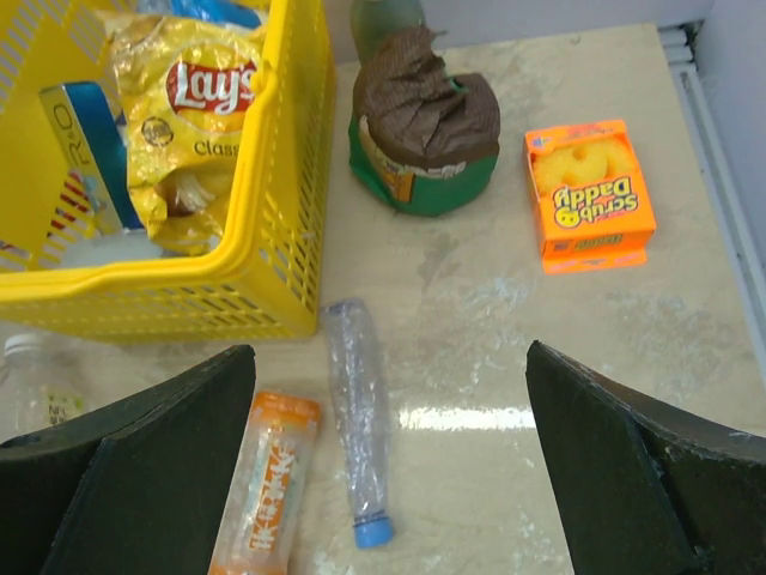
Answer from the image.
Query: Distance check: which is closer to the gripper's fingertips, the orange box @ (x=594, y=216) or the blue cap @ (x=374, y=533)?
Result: The blue cap
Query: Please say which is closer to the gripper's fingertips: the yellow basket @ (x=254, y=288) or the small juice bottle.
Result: The yellow basket
